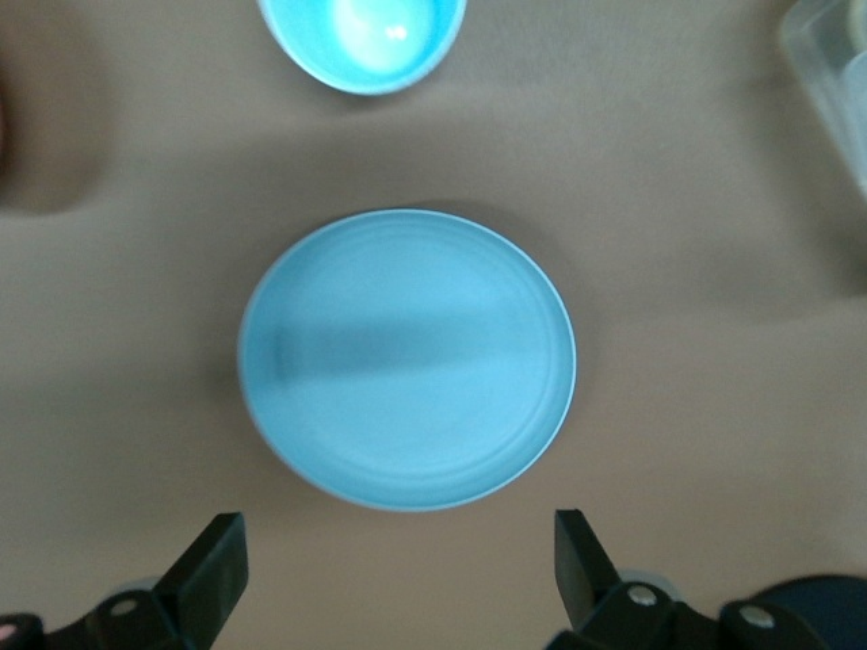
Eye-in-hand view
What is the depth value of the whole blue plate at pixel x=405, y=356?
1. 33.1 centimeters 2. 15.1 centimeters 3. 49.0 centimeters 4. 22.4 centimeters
1. 33.1 centimeters
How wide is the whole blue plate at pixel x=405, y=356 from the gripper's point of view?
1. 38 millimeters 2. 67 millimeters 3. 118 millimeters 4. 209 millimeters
4. 209 millimeters
